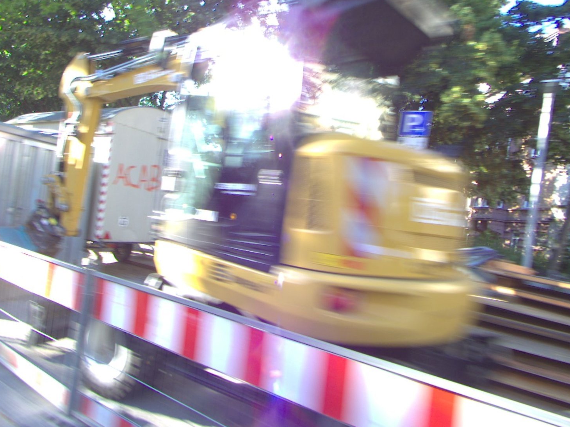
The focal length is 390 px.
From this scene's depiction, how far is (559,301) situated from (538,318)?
29 cm

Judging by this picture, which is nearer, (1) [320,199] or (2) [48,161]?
(1) [320,199]

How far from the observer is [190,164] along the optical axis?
2.94 metres

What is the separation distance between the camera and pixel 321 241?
2022mm

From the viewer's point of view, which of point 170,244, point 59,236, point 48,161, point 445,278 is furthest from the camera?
point 48,161

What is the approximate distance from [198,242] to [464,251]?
181cm

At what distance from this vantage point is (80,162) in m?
4.64

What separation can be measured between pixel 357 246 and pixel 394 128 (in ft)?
2.49

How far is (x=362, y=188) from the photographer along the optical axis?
195 centimetres

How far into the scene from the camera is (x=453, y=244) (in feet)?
7.93

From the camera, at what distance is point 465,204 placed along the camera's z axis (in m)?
2.53

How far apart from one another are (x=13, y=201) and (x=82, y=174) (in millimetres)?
1314

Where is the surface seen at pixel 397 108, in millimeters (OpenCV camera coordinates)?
(674, -607, 2342)

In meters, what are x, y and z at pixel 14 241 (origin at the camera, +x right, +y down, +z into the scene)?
(-3.40, 0.34, 4.72)

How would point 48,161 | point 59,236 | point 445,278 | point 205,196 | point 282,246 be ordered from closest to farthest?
1. point 282,246
2. point 445,278
3. point 205,196
4. point 59,236
5. point 48,161

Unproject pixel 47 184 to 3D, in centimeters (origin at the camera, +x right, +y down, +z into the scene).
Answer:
(-297, -35, 472)

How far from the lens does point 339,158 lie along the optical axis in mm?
2038

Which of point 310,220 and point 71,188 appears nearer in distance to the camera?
point 310,220

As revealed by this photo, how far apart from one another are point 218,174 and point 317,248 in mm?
854

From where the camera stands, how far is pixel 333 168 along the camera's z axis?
2035mm

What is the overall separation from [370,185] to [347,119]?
550 millimetres

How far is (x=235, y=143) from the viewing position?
104 inches

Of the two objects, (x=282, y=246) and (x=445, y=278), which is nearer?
(x=282, y=246)
